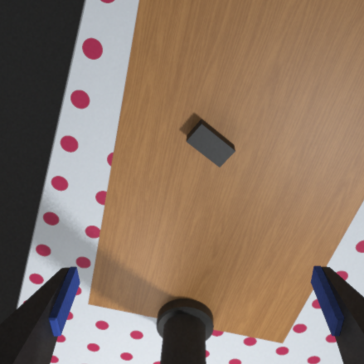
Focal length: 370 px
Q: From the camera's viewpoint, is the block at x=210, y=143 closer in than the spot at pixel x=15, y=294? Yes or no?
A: Yes.
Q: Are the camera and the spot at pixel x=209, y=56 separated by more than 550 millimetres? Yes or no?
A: No.
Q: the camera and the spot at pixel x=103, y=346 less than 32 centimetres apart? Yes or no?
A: No.
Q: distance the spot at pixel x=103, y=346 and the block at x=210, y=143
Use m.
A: A straight line from the spot at pixel x=103, y=346 to the block at x=210, y=143 would be 0.421 metres long.
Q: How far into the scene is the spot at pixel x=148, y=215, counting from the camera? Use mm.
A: In camera coordinates, the spot at pixel x=148, y=215 has a depth of 501 millimetres.
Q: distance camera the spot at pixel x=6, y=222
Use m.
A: The z-distance from the camera to the spot at pixel x=6, y=222 is 1.543 metres.
